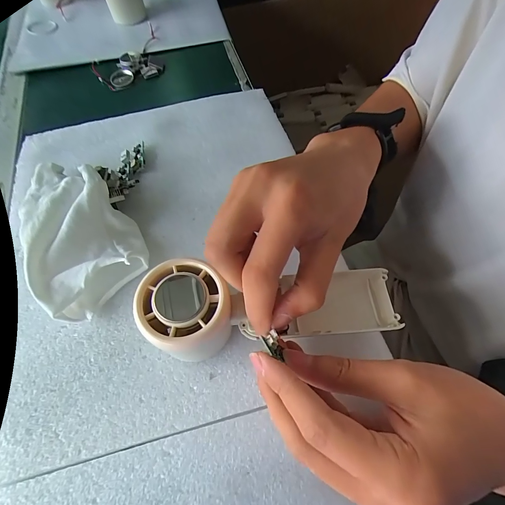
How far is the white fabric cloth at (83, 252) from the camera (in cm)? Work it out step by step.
Edges: (83, 165), (83, 320)
Actual span ≈ 12.4 cm
Apparent span = 320 − 165 = 155 px
Focal length ≈ 300 px
Distance = focal length × actual span ÷ apparent span = 300 × 12.4 ÷ 155 = 24.0 cm
